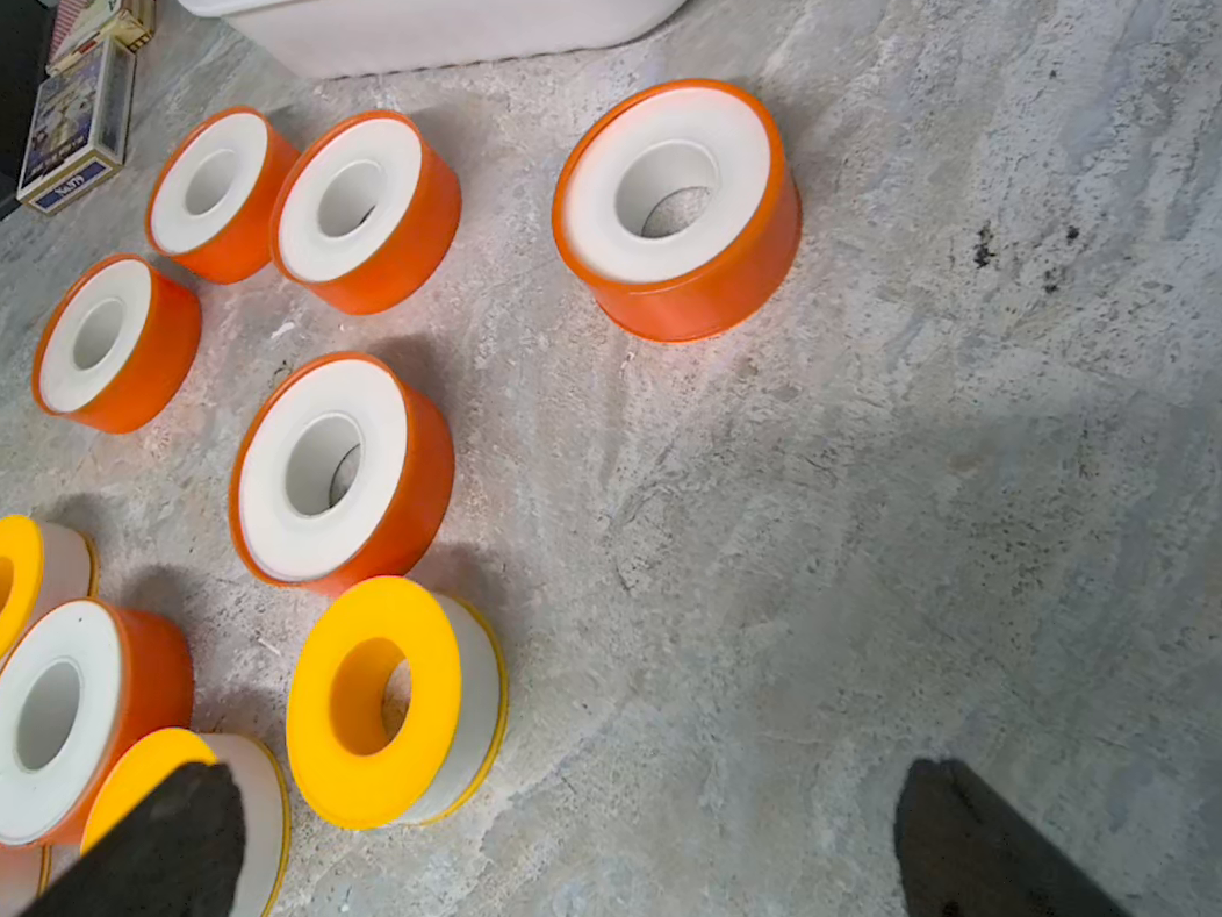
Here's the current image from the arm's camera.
In 'the sealing tape @ (113, 358) is ___ the camera than the yellow roll @ (368, 780)', which phrase, farther from or closer to, would make the sentence wrong? closer to
Which direction, right or left, in the image should the sealing tape @ (113, 358) be carried to place it onto the yellow roll @ (368, 780)? right
Viewing this image upside down (turned, not mirrored), which side of the sealing tape @ (113, 358) is the yellow roll @ (368, 780) on, right or left? left
If a hook dragged the storage box @ (83, 107) horizontally until it lined up with the picture's centre, would it move right or left? right
